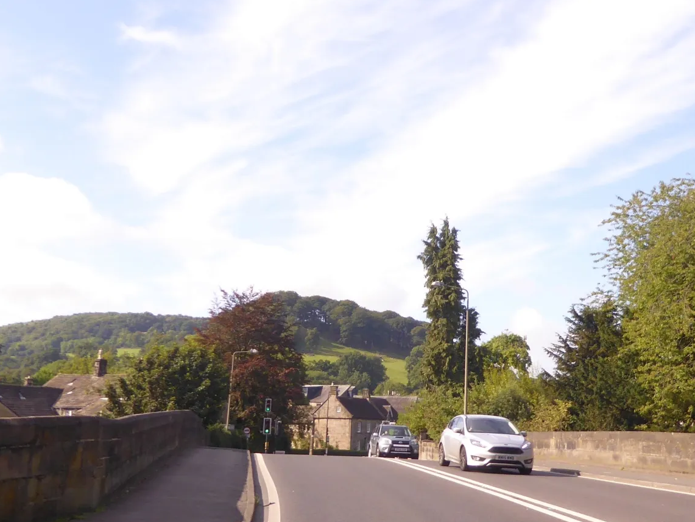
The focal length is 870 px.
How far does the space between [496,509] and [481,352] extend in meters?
55.4

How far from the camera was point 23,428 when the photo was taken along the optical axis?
8951 mm

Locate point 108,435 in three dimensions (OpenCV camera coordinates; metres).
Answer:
(-3.19, 2.33, 11.94)

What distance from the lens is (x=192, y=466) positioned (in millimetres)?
19904

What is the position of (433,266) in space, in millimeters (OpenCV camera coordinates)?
(6689, 404, 67127)

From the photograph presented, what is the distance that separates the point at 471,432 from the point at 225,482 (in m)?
7.80

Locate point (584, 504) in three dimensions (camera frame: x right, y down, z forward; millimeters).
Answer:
(3760, 3852, 13736)

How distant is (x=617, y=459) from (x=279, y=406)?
3705 centimetres

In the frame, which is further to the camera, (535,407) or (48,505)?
(535,407)

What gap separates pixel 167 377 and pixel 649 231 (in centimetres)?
2611

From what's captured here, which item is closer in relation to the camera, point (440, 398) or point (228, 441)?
point (228, 441)

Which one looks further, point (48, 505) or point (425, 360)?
point (425, 360)

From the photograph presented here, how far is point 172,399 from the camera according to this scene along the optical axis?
147 feet

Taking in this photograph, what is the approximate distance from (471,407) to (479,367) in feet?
69.6

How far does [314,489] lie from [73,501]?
265 inches

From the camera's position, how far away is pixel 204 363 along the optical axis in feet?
155

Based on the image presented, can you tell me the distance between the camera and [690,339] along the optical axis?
26.2m

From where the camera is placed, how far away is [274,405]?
59238 mm

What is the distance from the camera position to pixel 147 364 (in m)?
45.8

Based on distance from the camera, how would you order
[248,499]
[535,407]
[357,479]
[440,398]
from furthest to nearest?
[440,398] > [535,407] > [357,479] > [248,499]

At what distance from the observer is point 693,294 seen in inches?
1015

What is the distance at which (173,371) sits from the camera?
4567 centimetres

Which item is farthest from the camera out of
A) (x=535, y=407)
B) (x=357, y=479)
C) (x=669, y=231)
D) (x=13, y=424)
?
(x=535, y=407)
